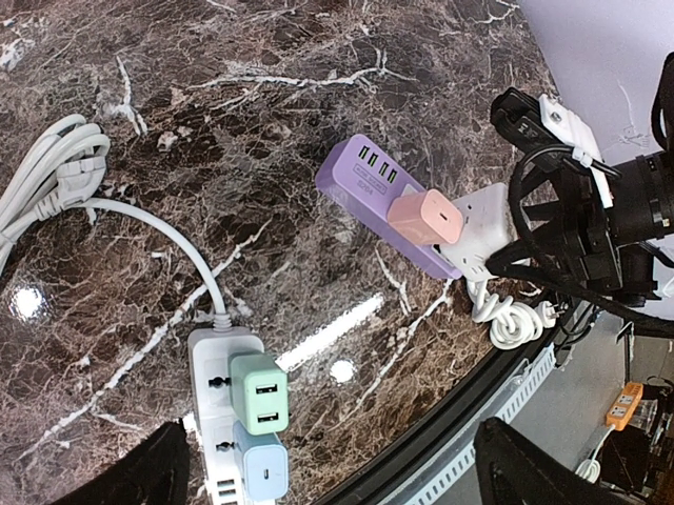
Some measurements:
What lateral offset do the fingertips have to make up to be aligned with the purple power strip (centimetres)? Leave out the unit. Positive means right.
=> +1.8
Is the pink charger on the left or right of the gripper as seen in the photo?
=> right
how far forward must the claw go to be level with the pink charger
(Unit: centimetres) Leave out the unit.
=> 17.4
